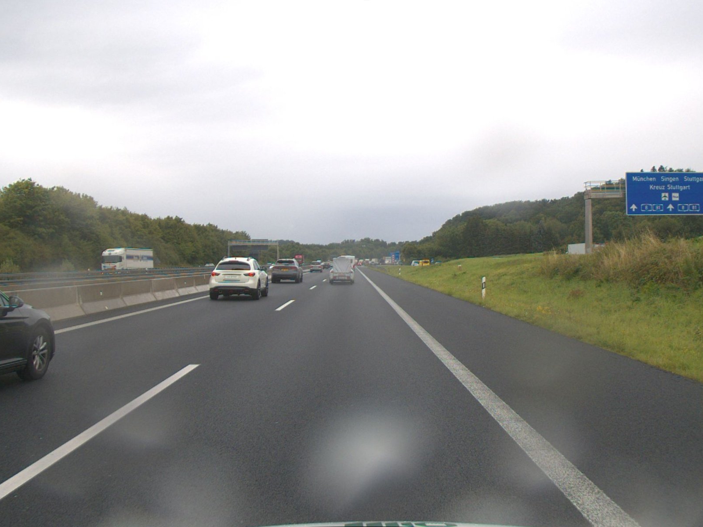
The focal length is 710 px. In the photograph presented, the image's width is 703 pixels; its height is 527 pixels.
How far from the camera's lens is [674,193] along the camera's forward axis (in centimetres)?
6884

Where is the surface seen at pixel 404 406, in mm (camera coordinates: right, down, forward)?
(565, 1453, 7529)

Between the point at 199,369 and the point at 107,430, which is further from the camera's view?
the point at 199,369

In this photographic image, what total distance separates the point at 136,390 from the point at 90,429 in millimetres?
1951

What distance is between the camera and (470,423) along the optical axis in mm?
6794

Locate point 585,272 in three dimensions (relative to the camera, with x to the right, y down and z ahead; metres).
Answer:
(9.62, 0.37, 29.08)

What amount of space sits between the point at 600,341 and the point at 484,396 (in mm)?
7148

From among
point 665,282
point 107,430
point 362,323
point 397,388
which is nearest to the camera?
point 107,430

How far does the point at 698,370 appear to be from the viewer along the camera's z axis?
10289mm

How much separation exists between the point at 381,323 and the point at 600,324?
220 inches

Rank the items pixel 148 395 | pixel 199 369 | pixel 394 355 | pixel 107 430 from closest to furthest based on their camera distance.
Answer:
pixel 107 430
pixel 148 395
pixel 199 369
pixel 394 355

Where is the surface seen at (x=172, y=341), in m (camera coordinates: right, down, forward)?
(-3.44, 1.43, 13.72)

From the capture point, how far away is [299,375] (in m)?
9.75

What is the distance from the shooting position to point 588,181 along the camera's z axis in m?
68.7

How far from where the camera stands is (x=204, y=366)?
34.2 ft

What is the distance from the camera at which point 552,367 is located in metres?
10.5

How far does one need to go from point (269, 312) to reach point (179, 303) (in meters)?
5.27

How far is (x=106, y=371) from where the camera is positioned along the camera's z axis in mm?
9956

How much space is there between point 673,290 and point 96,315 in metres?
16.4

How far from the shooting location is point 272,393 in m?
8.34

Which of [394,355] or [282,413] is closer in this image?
[282,413]

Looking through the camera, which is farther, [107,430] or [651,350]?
[651,350]

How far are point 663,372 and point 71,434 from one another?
789cm
